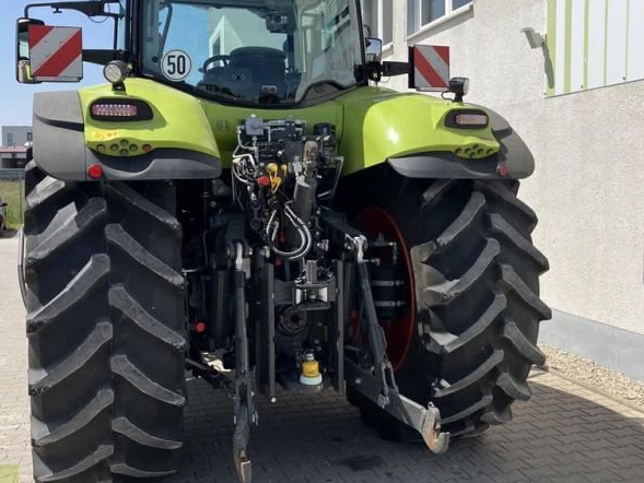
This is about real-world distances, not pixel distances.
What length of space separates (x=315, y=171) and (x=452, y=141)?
66cm

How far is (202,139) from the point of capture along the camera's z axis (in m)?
3.02

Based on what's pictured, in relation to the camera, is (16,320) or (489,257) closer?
(489,257)

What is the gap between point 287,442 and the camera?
13.4 feet

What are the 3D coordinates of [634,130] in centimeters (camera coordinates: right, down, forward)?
(236, -84, 532)

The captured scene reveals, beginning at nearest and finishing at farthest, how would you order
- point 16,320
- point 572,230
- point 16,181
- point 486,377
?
point 486,377 → point 572,230 → point 16,320 → point 16,181

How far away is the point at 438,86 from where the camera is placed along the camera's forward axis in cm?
459

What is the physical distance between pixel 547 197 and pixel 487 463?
10.8 feet

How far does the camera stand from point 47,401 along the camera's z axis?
9.35 feet

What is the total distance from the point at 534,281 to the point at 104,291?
6.82ft

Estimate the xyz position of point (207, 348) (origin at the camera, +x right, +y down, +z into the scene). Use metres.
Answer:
(-0.57, 0.53, 3.53)

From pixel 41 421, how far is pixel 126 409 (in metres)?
0.33

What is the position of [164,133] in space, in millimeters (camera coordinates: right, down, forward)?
(-651, -446, 2918)

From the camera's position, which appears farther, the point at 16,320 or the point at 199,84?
the point at 16,320

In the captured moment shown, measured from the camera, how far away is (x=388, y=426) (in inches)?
160

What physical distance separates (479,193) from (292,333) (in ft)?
3.85

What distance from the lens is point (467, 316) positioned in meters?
3.44

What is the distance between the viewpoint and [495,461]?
12.6 feet

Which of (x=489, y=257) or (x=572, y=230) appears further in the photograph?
(x=572, y=230)

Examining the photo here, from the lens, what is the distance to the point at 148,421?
2988mm

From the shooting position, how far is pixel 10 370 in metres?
5.93

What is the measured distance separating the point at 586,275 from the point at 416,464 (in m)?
2.90

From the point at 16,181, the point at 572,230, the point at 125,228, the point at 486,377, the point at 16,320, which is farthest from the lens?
the point at 16,181
